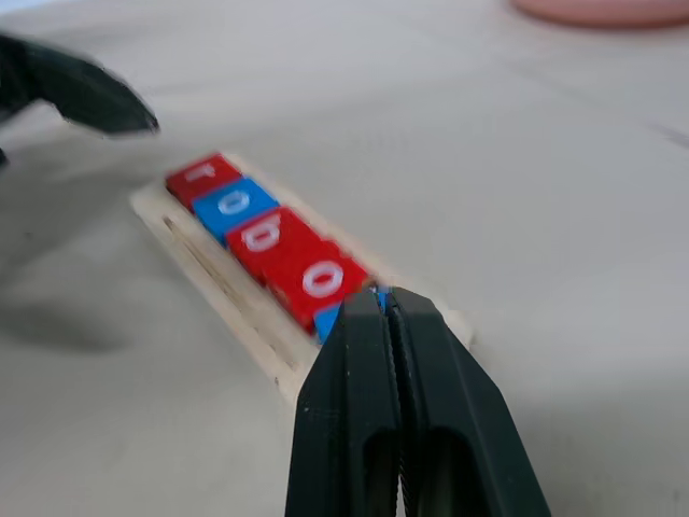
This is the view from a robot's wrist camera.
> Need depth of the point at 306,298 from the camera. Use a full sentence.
Measured from the camera, the point at 306,298 is 0.143 m away.
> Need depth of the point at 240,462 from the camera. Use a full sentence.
Measured from the camera, the point at 240,462 is 0.117 m away.
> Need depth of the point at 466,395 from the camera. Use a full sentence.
Measured from the camera, the point at 466,395 is 0.063 m away.
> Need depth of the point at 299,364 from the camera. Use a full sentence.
Measured from the camera, the point at 299,364 is 0.136 m away.
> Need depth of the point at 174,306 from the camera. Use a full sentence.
Measured from the camera, the point at 174,306 is 0.161 m away.
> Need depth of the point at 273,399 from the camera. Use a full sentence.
Measured from the camera, the point at 273,399 is 0.130 m away.
